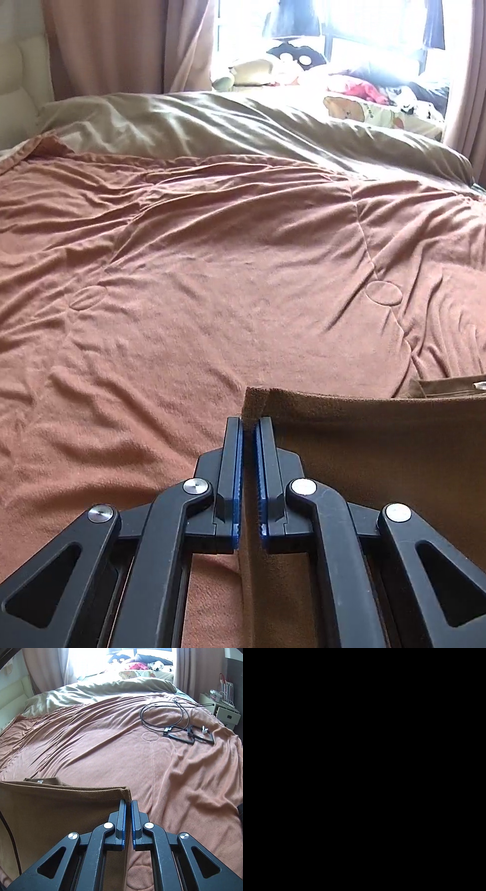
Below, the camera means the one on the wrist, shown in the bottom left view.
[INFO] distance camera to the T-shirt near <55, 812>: 14.0 centimeters.
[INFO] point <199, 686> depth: 88.5 centimeters.
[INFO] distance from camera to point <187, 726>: 37.4 centimeters.
